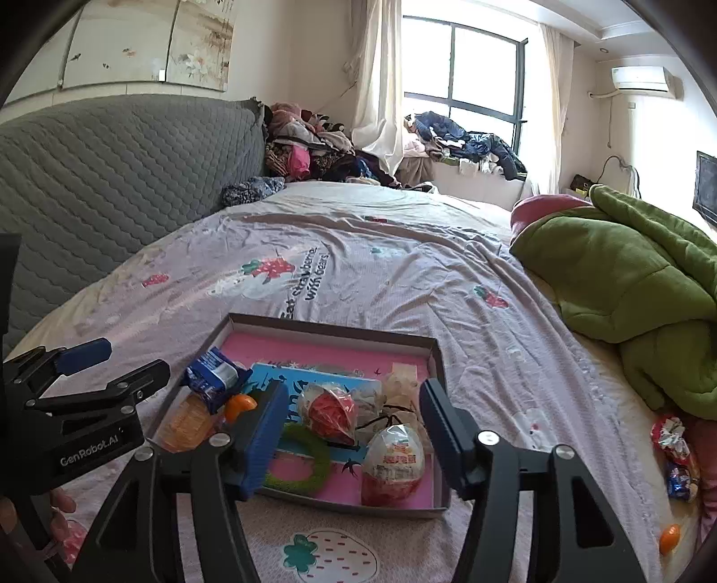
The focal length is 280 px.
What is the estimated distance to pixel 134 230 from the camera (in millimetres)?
645

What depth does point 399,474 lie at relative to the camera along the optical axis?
0.184 m

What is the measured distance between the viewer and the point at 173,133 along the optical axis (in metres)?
0.725

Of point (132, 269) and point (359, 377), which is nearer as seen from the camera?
point (359, 377)

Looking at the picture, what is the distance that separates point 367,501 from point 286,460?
0.299 feet

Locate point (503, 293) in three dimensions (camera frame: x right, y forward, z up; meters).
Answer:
(0.304, 0.507, 0.041)

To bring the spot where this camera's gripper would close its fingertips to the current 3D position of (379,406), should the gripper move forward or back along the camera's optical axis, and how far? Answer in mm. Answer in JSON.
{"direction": "forward", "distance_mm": 124}

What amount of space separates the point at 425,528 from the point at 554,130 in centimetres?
307.3

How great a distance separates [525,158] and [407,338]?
10.668 ft

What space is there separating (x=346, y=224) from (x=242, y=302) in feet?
1.402

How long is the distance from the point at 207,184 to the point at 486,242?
112.9cm

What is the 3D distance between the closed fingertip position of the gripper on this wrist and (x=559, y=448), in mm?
93

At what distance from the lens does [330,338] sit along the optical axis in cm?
37.4

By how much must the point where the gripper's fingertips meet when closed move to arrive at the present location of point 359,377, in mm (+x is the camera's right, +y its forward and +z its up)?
(3, 204, -42)

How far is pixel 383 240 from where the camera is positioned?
68.5cm

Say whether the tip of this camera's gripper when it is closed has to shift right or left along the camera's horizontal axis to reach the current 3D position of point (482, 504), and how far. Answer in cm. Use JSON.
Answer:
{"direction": "right", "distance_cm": 3.1}

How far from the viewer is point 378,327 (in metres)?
0.419

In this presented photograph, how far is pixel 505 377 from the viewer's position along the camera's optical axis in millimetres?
333

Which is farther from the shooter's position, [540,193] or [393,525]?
[540,193]

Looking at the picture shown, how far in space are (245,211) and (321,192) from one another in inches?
17.58

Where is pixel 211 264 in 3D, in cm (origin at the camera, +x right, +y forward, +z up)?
(-32.3, 55.0, 11.0)

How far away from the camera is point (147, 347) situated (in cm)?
33.6

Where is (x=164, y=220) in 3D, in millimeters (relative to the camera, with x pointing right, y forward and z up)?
(-698, 781, 338)

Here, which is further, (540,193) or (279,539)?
(540,193)

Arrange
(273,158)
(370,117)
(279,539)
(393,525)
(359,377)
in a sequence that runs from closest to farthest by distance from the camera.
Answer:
(279,539), (393,525), (359,377), (273,158), (370,117)

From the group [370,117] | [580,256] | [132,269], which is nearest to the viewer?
[580,256]

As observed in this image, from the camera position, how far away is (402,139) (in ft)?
6.777
